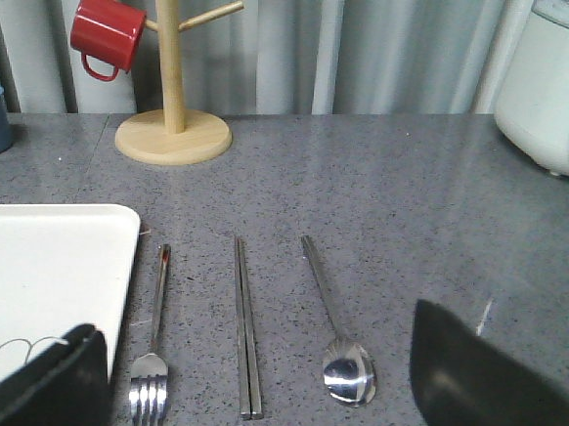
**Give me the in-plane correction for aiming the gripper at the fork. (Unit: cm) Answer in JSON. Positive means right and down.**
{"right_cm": -7.4, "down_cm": 13.7}

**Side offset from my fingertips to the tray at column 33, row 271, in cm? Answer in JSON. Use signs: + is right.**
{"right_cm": -19.2}

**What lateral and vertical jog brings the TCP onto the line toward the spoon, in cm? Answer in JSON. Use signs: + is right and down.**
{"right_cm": 6.3, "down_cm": 14.4}

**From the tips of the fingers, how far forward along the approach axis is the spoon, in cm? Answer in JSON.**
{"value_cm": 18.7}

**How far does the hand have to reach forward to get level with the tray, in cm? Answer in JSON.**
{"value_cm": 27.3}

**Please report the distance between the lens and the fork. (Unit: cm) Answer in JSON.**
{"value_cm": 32.5}

